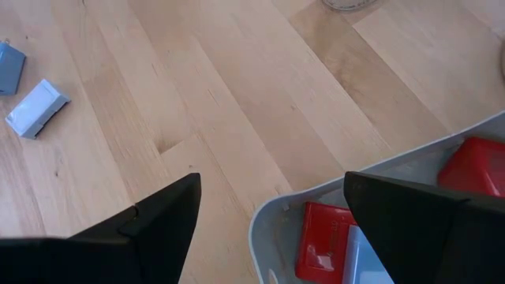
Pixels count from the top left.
Would the centre of the photo get closer to the red block at (x=472, y=173) if the red block at (x=472, y=173) were nudged slightly rightward?
no
If a marble started at the red block at (x=472, y=173) and rolled straight toward the left edge of the photo, would it cross the photo's centre line?
yes
